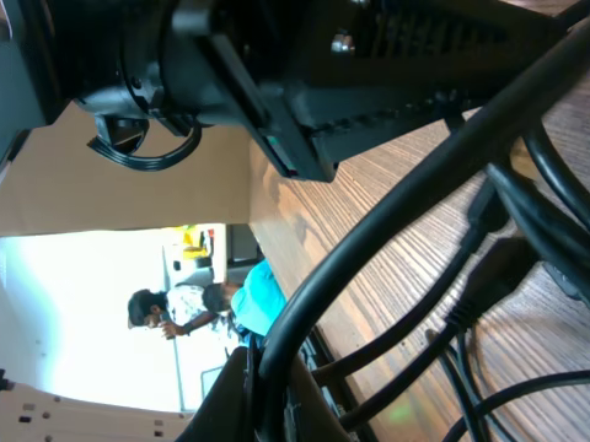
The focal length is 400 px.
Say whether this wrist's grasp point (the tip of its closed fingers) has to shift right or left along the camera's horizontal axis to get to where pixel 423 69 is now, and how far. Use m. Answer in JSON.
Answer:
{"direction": "right", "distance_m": 0.045}

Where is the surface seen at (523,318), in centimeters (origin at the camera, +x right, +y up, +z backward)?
(12.3, -5.3, -22.3)

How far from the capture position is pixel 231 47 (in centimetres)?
11.8

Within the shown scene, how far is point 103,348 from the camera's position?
282.1 centimetres

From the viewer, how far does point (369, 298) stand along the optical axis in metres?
0.387

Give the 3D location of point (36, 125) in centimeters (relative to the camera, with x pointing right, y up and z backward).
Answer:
(-11.2, 4.1, -16.4)

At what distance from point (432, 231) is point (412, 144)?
65 millimetres

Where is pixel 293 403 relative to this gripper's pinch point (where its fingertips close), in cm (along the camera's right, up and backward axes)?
(0.6, 0.4, 2.8)

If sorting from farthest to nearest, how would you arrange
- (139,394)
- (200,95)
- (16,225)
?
(139,394)
(16,225)
(200,95)

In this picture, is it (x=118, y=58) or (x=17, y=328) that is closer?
(x=118, y=58)

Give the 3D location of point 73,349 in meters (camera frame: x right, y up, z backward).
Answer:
(-1.615, -0.936, -2.781)

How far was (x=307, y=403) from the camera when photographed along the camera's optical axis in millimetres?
66

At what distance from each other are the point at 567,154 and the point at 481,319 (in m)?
0.111

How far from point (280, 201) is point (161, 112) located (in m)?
0.470

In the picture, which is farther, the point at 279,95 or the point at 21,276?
the point at 21,276

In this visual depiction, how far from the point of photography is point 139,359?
2906 millimetres

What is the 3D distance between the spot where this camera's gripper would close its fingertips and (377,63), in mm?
94

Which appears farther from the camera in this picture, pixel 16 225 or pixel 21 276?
pixel 21 276

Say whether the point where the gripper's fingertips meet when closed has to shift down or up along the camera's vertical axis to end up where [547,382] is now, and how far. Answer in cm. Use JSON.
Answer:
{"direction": "down", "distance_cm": 4.7}

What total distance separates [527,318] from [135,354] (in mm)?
3121

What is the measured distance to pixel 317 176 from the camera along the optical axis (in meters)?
0.164

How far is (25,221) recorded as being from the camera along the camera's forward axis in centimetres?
72.6

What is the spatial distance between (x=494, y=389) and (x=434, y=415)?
3.10 inches

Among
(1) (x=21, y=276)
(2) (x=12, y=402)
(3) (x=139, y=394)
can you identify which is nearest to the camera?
(2) (x=12, y=402)

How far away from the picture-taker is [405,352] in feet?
1.114

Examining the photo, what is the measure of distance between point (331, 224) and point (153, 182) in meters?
0.460

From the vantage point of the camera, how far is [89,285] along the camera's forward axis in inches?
104.37
